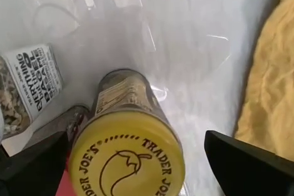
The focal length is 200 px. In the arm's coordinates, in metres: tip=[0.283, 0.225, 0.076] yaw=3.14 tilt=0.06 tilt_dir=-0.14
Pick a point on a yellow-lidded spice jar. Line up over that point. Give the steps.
Yellow-lidded spice jar: at (127, 160)
Going straight down, the gripper lands at: (139, 139)
Error right in the image ≈ -0.006 m
Error up in the image ≈ 0.006 m, ignoring height (the point only appears below the landing spot because of the viewpoint)
Image right, in the arm's axes = (cos(yaw), sin(yaw)) = (cos(3.14), sin(3.14)) = (-1.000, 0.002)
Image up, in the arm's axes = (-sin(yaw), cos(yaw)) = (-0.002, -1.000)
Move = error right × image right + error up × image up = -0.006 × (-1.000, 0.002) + 0.006 × (-0.002, -1.000) = (0.006, -0.006) m
Goal = tip + move = (0.283, 0.225) + (0.006, -0.006) = (0.289, 0.219) m
Distance to move = √(0.006² + (-0.006)²) = 0.008 m
Lined up to begin with (within 0.02 m)? 0.008 < 0.02, so yes
